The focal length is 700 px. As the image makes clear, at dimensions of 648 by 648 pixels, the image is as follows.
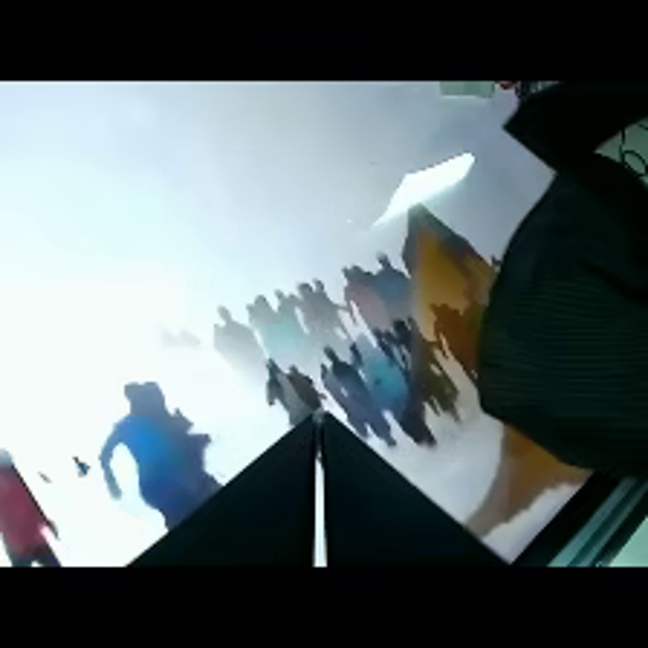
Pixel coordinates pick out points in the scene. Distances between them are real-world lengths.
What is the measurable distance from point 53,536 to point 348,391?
281mm

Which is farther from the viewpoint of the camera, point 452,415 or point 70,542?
point 452,415

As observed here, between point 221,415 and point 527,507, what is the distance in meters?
0.330

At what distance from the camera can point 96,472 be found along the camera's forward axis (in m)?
0.520

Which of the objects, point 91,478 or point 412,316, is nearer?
point 91,478

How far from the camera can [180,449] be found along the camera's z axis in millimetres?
555

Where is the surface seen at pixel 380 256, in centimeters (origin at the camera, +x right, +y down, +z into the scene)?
(8.1, -8.2, 72.1)

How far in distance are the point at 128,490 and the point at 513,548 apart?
1.226 ft

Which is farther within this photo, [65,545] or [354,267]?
[354,267]

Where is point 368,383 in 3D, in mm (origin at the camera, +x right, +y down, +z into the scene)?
(63, 46, 657)

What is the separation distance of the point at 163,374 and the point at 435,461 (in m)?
0.270

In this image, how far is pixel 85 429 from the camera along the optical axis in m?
0.529

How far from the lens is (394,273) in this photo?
72.1 centimetres

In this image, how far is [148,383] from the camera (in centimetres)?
56.6

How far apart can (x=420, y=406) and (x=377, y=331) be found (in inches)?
3.32

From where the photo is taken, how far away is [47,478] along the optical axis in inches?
19.78

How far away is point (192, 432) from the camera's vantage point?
0.565 m

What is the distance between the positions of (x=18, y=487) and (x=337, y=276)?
348 mm

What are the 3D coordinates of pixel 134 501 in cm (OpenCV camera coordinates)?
(-12.6, 12.6, 52.4)

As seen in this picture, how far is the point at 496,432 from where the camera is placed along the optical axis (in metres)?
0.706

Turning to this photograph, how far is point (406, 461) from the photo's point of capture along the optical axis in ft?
2.115
